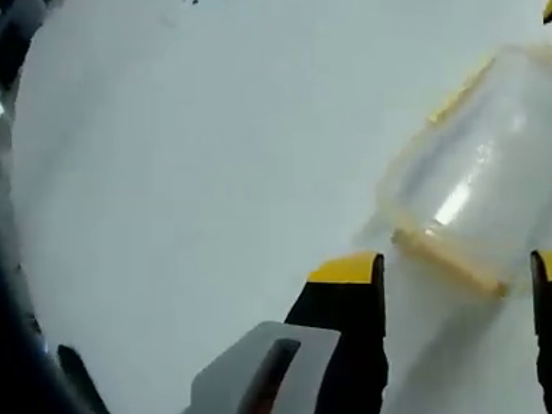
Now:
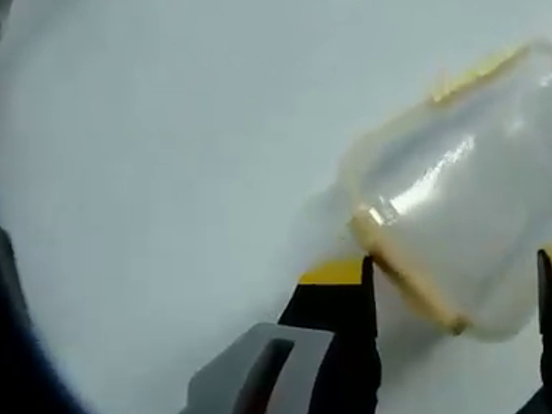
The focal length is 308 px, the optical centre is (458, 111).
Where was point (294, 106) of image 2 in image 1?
[316, 161]
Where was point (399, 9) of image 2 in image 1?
[378, 51]
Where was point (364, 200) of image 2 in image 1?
[403, 218]
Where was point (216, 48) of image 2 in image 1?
[231, 132]
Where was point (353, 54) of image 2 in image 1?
[351, 102]
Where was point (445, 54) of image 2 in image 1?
[429, 78]
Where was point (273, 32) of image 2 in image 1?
[277, 104]
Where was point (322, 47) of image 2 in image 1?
[324, 104]
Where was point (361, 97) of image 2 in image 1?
[370, 136]
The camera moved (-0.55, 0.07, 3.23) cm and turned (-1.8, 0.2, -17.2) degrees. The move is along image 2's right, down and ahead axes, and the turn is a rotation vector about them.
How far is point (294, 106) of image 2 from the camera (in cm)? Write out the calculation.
In image 1: (316, 161)
Lens distortion: too large to triangulate
Estimated depth ≈ 18.4 cm
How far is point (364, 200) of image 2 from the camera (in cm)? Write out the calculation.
In image 1: (403, 218)
Lens distortion: too large to triangulate
Estimated depth ≈ 16.9 cm
